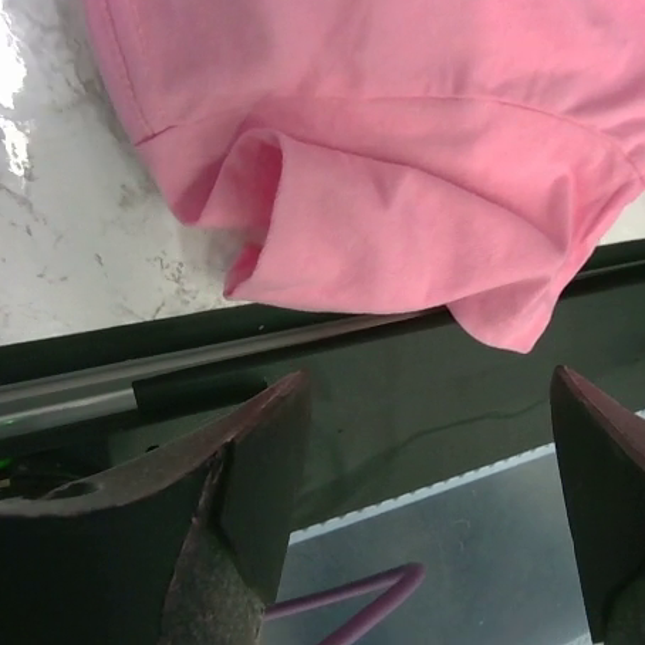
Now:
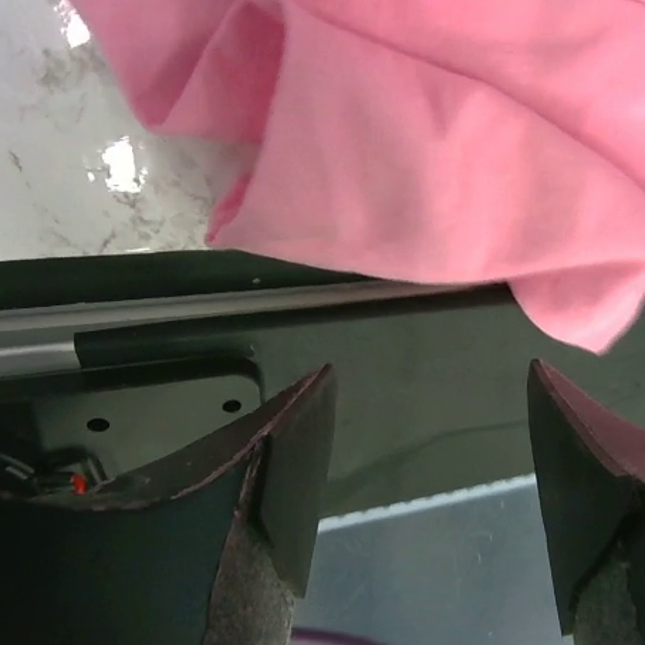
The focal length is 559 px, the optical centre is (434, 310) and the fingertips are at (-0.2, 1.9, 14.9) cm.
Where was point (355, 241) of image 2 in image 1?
[331, 286]
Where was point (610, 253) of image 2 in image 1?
[518, 275]
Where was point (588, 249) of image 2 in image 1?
[502, 274]
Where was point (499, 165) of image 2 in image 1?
[429, 221]
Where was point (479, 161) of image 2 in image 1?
[414, 220]
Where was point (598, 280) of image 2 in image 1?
[514, 296]
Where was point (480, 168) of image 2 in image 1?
[416, 225]
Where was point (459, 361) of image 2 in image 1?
[422, 372]
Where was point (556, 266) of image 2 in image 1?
[480, 289]
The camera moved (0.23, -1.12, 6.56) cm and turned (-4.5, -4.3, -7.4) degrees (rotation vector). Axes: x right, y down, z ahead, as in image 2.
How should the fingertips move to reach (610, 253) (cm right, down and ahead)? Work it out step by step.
Match in image 1: (518, 275)
Lens distortion: small
With the camera's turn undone = (518, 275) rotated by (4.5, 4.3, 7.4) degrees = (569, 244)
Disparity in x = 569 - 610 = -41 px
Pixels from centre = 569 - 434 = 135 px
Depth = (focal length * move right - pixels from centre * move ahead) / disparity = (559 * 0.23 - 135 * 6.56) / (-41) = (128.57 - 885.6) / (-41) = -757.03 / (-41) = 18.5 cm
Right of the camera = (x - centre x) * depth / focal length = (610 - 434) * 18.5 / 559 = 5.8 cm
Down from the camera = (y - centre y) * depth / focal length = (253 - 310) * 18.5 / 559 = -1.9 cm
Offset = (right, down, depth) - fingertips = (5.8, -1.9, 18.5) - (-0.2, 1.9, 14.9) = (6.0, -3.8, 3.6) cm
Would the fingertips close on that exact spot? no
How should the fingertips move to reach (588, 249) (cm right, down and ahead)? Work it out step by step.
Match in image 1: (502, 274)
Lens distortion: small
With the camera's turn undone = (502, 274) rotated by (4.5, 4.3, 7.4) degrees = (553, 241)
Disparity in x = 553 - 588 = -35 px
Pixels from centre = 553 - 434 = 119 px
Depth = (focal length * move right - pixels from centre * move ahead) / disparity = (559 * 0.23 - 119 * 6.56) / (-35) = (128.57 - 780.64) / (-35) = -652.07 / (-35) = 18.6 cm
Right of the camera = (x - centre x) * depth / focal length = (588 - 434) * 18.6 / 559 = 5.1 cm
Down from the camera = (y - centre y) * depth / focal length = (249 - 310) * 18.6 / 559 = -2.0 cm
Offset = (right, down, depth) - fingertips = (5.1, -2.0, 18.6) - (-0.2, 1.9, 14.9) = (5.3, -3.9, 3.7) cm
Would the fingertips close on that exact spot? no
